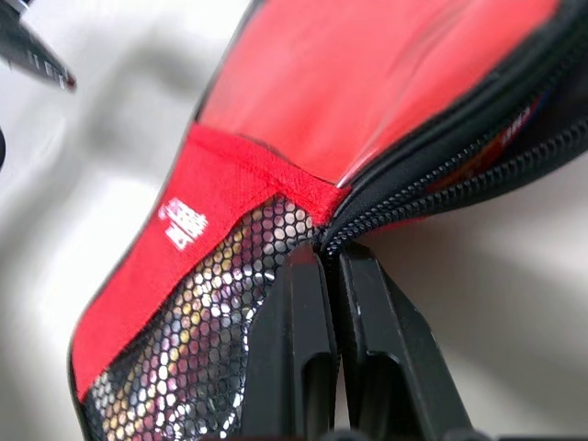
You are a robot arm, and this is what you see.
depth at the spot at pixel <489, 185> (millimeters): 77
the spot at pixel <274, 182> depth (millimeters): 112
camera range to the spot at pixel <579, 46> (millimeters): 77
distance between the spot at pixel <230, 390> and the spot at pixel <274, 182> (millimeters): 62
